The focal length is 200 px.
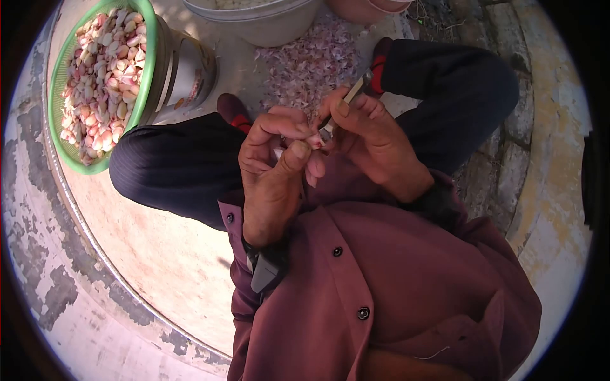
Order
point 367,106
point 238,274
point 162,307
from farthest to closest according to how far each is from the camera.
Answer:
1. point 162,307
2. point 238,274
3. point 367,106

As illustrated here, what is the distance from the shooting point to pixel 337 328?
0.443 ft

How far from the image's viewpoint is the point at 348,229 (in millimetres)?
216

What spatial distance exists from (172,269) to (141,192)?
1.126 m

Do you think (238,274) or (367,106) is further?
(238,274)

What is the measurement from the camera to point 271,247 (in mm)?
234

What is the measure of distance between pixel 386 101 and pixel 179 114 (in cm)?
76.2

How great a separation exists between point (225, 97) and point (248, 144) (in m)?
0.497

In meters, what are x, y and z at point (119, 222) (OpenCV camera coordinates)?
(-1.125, 0.256, 0.805)

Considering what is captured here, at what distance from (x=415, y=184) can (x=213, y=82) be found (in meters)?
0.628

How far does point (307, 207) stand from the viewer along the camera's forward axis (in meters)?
0.291

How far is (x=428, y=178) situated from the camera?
20.2cm

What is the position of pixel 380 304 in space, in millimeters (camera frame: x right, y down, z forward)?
(68, 103, 130)

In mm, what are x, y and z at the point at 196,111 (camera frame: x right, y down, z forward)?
(-374, -251, 601)

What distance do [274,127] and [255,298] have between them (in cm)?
24.3

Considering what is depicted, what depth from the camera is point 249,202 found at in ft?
0.645

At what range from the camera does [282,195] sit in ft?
0.596

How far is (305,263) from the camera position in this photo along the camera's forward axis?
0.219 metres

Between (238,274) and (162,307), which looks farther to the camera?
(162,307)

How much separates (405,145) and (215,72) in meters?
0.598

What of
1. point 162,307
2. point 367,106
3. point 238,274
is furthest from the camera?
point 162,307

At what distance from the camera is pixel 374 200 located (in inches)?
10.54
